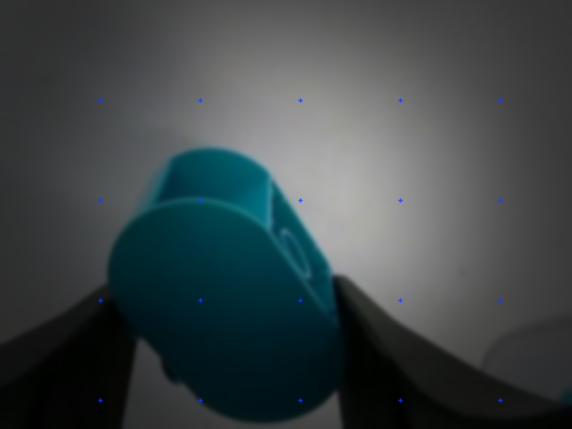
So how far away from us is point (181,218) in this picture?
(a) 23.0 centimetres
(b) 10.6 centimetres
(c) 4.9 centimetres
b
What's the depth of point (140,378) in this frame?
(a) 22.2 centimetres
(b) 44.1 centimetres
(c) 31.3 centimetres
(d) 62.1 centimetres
a
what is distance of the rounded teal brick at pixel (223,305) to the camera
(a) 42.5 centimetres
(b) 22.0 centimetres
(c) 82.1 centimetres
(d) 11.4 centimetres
d
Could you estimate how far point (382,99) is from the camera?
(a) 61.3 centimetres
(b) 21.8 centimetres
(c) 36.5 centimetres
b
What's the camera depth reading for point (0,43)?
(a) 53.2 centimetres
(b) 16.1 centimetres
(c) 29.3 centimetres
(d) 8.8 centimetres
b
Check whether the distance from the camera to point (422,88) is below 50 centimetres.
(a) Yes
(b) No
a
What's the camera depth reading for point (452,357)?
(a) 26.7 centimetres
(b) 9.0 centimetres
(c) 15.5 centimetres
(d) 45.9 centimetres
b
